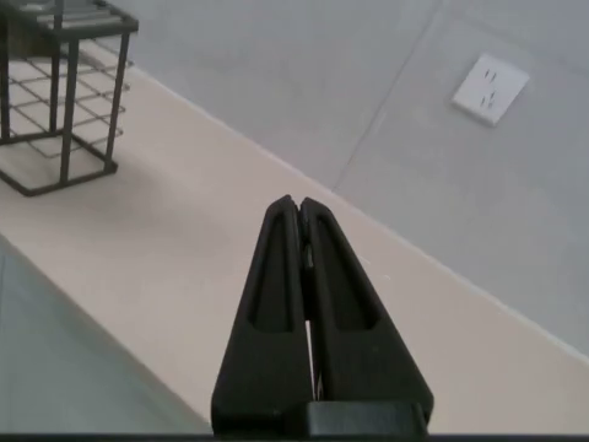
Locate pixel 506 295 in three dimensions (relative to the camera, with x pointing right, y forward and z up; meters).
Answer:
(0.408, 0.806, -0.145)

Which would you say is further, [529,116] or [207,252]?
[529,116]

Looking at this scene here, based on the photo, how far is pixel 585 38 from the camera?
638mm

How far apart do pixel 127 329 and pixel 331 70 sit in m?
0.63

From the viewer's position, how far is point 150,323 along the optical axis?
378 mm

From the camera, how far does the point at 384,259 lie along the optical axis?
63.2 cm

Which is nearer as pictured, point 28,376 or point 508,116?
point 28,376

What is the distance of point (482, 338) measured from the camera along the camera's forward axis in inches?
23.02

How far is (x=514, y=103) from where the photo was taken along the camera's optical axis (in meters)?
0.70

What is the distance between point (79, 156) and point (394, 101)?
0.56 m

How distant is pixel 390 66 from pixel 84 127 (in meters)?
0.54

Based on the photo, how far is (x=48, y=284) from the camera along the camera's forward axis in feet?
1.26

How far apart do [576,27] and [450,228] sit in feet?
1.23

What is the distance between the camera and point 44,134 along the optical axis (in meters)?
0.52

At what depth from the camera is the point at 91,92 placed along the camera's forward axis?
2.190 feet

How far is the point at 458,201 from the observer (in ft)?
2.58

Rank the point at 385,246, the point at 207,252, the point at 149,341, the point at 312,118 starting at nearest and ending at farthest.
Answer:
1. the point at 149,341
2. the point at 207,252
3. the point at 385,246
4. the point at 312,118

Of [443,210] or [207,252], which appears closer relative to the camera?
[207,252]

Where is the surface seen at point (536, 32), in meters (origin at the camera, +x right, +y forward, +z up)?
(0.382, 0.658, 0.299)

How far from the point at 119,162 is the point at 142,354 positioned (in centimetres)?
29.7

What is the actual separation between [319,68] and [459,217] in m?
0.40

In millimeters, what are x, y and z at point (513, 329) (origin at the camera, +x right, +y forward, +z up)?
(334, 636, -167)

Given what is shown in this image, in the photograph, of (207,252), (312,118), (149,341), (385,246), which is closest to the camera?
(149,341)
